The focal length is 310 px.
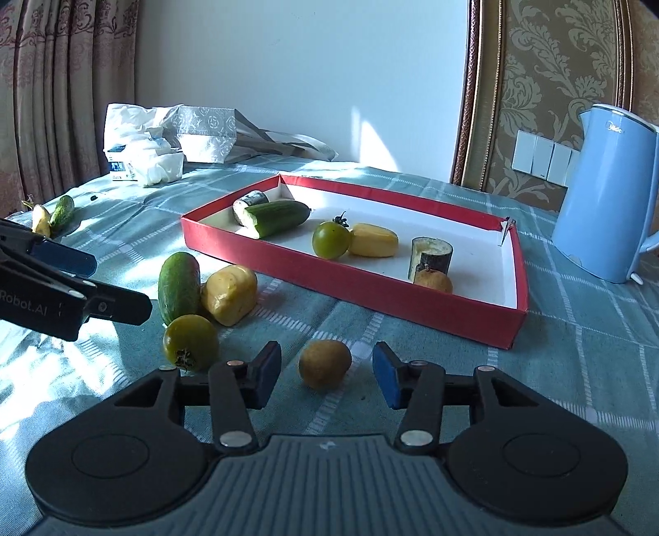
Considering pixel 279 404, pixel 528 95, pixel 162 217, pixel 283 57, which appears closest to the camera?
pixel 279 404

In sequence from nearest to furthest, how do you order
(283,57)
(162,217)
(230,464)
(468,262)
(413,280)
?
(230,464) → (413,280) → (468,262) → (162,217) → (283,57)

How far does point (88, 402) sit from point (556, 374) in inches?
12.50

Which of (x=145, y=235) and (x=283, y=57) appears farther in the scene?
(x=283, y=57)

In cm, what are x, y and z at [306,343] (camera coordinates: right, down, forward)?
(-1.3, 4.5, 19.8)

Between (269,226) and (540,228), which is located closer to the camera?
(269,226)

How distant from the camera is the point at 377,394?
0.547 feet

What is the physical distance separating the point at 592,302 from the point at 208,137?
0.713m

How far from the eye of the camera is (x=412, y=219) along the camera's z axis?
0.361 metres

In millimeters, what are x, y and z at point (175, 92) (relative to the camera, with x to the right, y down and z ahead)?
(-566, -678, 902)

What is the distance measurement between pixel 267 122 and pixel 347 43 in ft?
1.111

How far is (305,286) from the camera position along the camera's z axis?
0.812 ft

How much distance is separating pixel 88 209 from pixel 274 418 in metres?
0.495

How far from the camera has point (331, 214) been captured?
374 millimetres

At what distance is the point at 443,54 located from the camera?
536 mm

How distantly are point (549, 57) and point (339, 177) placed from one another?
54.2 centimetres

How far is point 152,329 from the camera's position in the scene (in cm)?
19.7

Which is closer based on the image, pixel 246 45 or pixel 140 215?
pixel 140 215

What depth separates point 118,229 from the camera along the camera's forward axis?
0.334m

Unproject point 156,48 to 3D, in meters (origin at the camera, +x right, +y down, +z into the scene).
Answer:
(-0.675, -0.894, 0.830)

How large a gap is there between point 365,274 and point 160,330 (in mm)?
153

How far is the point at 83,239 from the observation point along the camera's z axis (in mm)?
311

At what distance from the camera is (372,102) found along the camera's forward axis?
686mm
